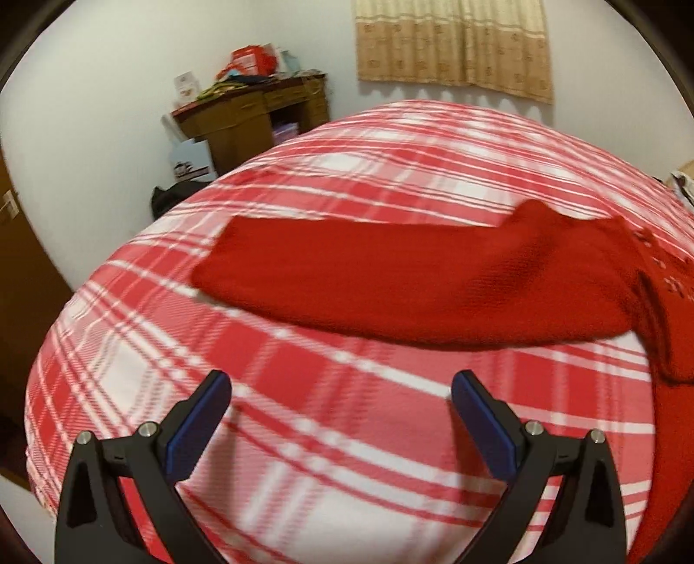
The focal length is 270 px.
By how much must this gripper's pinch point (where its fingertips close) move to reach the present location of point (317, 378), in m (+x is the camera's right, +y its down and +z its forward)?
(-0.011, 0.006, -0.003)

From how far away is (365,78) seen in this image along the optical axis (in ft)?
5.186

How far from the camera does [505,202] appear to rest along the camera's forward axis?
241 millimetres

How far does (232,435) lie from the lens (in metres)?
0.107

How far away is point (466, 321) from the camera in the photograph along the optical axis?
0.447 ft

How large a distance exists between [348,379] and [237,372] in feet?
0.195

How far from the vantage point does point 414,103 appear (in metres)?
0.833

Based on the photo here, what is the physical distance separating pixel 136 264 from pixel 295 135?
1938 mm

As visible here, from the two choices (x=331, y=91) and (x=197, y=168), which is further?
(x=331, y=91)

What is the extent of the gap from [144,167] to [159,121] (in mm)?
341

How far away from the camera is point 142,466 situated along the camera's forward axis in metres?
0.047

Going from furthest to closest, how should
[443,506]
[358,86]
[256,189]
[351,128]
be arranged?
[358,86] → [351,128] → [256,189] → [443,506]

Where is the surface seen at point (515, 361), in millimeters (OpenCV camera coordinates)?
(98, 37, 121)

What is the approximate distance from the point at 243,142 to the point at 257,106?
27.2 centimetres

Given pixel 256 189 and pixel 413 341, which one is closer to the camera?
pixel 413 341

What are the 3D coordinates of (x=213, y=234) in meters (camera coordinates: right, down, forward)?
(-0.121, -0.059, 0.229)

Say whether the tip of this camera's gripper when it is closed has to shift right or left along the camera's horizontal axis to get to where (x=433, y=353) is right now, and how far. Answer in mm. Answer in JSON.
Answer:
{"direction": "right", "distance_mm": 50}

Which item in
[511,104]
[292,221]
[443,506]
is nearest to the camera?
[443,506]

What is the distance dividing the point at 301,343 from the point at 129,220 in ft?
6.086

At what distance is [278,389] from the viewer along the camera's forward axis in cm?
12.4

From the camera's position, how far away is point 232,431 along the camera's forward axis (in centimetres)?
10.9

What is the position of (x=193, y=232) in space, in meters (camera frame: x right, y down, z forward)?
(-0.151, -0.066, 0.239)

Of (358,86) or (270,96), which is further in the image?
(358,86)

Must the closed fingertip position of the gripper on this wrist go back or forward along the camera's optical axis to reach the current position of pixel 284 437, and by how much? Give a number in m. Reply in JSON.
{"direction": "back", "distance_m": 0.023}

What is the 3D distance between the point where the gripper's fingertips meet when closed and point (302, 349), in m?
0.022

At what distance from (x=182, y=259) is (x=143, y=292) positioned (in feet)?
0.157

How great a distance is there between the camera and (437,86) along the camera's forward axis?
4.747 feet
